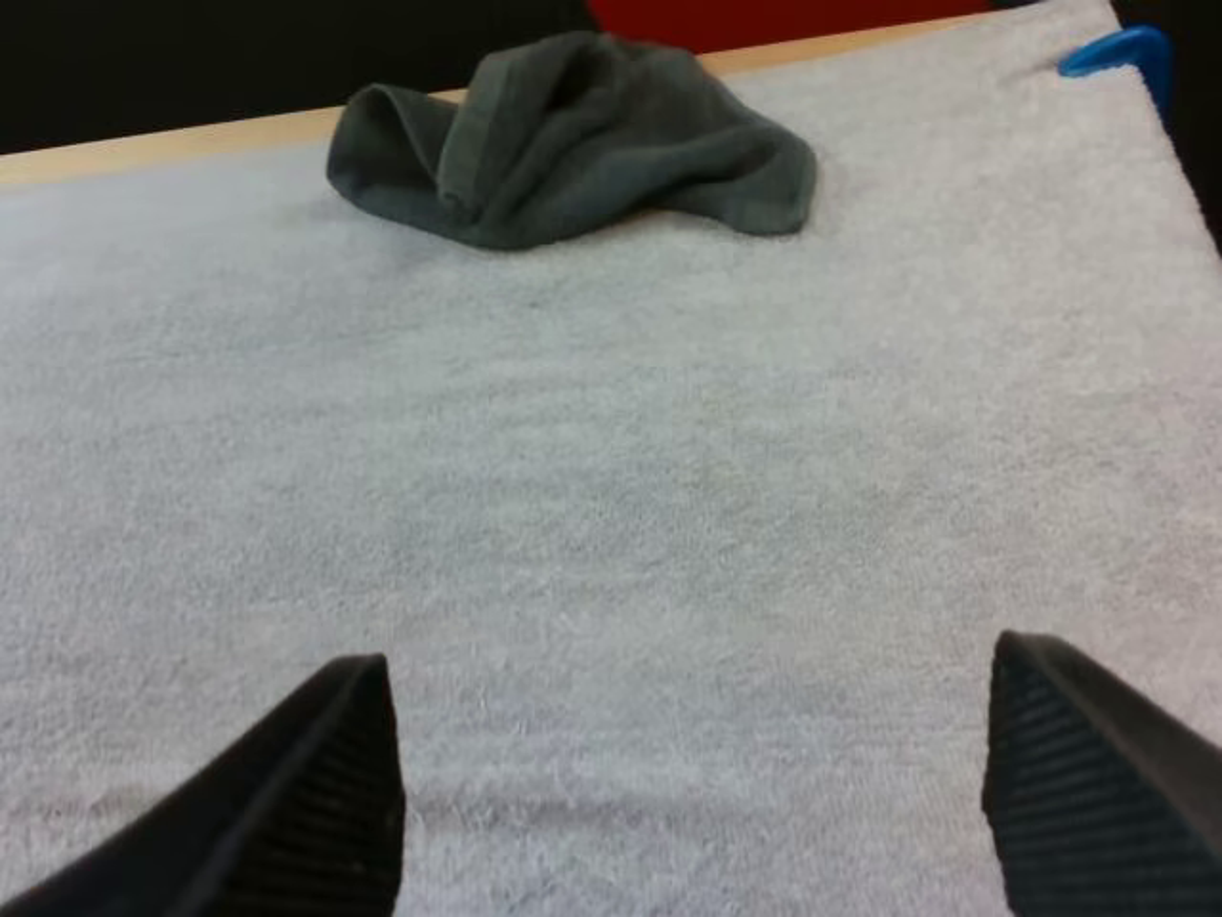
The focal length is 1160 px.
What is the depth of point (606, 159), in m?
0.581
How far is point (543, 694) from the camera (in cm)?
38.7
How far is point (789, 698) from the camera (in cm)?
36.7
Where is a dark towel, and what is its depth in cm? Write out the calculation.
Position in the image: (583, 128)
Opposite edges: (332, 152), (780, 127)
Apparent span = sqrt((780 - 332)^2 + (152 - 127)^2) = 449 px
Physical span ≈ 23.4 cm
Distance from the camera = focal length * physical span / apparent span = 1160 * 23.4 / 449 = 60.5 cm
